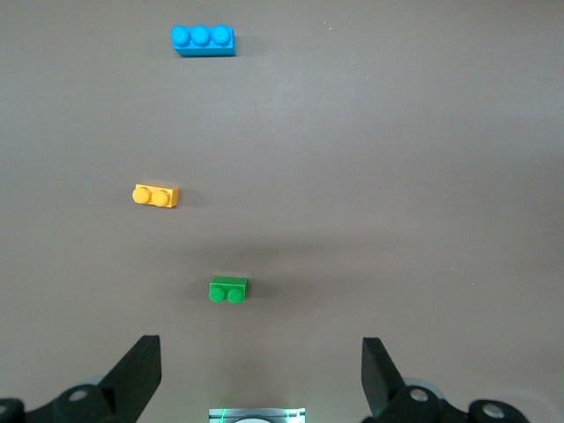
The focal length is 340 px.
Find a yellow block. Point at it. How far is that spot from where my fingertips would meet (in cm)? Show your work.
Where the fingertips would meet: at (263, 344), depth ≈ 16.4 cm
Yellow block: at (159, 196), depth ≈ 56.6 cm
Ahead = object depth - fingertip depth = 56.6 - 16.4 = 40.2 cm
Right of the fingertips ≈ -19.7 cm
Down from the fingertips ≈ -9.4 cm
Distance = sqrt(ahead^2 + right^2 + down^2) = sqrt(40.2^2 + (-19.7)^2 + (-9.4)^2) = 45.7 cm
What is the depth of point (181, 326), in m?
0.658
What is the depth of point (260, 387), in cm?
68.5
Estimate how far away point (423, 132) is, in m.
0.602
